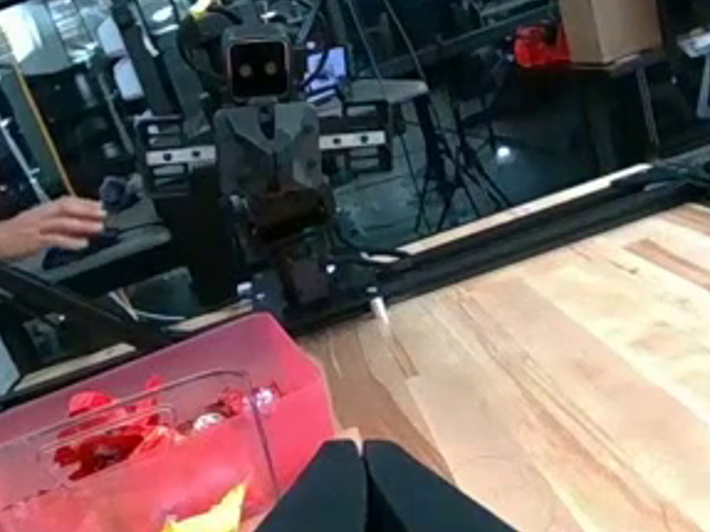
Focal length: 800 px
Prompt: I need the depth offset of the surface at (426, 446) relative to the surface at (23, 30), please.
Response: Approximately -295.3 cm.

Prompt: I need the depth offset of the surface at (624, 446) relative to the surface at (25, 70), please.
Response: Approximately -303.7 cm.

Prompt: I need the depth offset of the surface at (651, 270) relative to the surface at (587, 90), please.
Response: Approximately -205.4 cm.

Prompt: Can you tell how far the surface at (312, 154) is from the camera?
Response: Approximately 59.6 cm.

